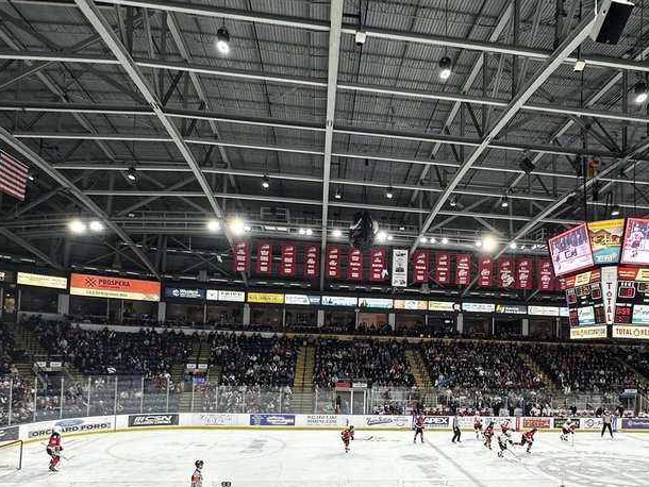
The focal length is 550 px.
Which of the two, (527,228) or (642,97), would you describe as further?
(527,228)

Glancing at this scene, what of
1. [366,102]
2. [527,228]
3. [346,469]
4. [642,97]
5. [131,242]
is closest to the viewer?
[642,97]

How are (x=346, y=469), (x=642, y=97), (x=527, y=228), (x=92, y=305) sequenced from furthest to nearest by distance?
(x=92, y=305), (x=527, y=228), (x=346, y=469), (x=642, y=97)

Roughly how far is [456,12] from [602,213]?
750 inches

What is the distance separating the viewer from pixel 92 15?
1227cm

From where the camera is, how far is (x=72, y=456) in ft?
62.7

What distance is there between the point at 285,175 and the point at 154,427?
13.2 metres

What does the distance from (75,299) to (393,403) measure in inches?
881

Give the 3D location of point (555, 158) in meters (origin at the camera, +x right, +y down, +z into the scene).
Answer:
(9.50, -3.32, 22.13)

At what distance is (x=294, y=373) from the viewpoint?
34.7 m

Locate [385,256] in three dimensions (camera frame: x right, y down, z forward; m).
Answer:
(3.34, 0.88, 28.79)

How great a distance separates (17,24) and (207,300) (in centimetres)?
2240

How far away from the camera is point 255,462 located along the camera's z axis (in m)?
18.2

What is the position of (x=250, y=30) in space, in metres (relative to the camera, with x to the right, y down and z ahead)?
(-1.78, -5.41, 16.02)

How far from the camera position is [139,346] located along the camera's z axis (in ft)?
114

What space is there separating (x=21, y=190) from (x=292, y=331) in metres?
21.5

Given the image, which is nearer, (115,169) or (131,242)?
(115,169)

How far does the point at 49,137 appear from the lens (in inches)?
814

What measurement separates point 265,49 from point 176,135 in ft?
12.7

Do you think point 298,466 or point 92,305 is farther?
point 92,305

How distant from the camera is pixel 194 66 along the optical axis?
1442cm

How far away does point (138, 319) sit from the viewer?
38597 mm

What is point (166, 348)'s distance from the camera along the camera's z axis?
35517mm
